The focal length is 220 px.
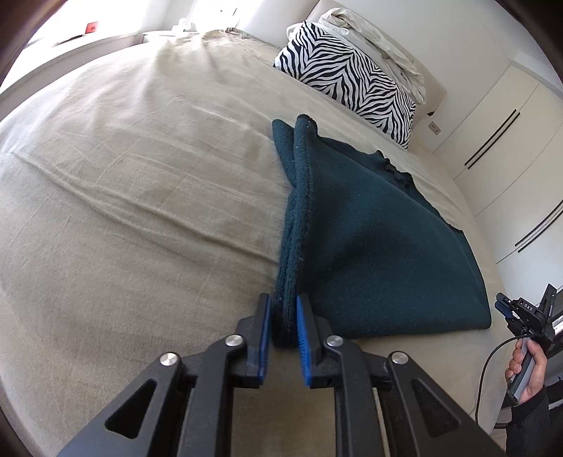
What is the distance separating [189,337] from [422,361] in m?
0.211

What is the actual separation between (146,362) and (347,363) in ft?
0.287

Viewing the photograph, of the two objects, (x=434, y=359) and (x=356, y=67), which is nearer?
(x=434, y=359)

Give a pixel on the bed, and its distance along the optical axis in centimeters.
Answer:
(140, 175), 12.1 centimeters

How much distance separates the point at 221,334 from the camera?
0.102 m

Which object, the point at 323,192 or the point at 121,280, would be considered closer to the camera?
the point at 121,280

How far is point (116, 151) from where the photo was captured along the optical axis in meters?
0.120

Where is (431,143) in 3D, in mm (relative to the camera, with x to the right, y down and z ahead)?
(1721, -1140, 1842)

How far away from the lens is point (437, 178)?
0.719m

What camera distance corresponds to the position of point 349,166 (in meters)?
0.248

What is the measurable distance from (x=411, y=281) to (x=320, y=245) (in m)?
0.119

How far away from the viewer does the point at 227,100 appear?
0.773 feet

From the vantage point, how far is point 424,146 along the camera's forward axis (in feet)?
3.713

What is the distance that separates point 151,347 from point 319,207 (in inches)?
5.95

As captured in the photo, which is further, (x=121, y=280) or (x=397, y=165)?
(x=397, y=165)

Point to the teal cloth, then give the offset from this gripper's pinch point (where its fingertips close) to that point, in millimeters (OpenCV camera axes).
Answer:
[369,246], offset (80, -31, 52)

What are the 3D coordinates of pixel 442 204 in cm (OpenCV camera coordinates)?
(46.5, -11.0, 49.1)

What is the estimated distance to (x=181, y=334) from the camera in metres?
0.091

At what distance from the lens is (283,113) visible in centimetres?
28.5
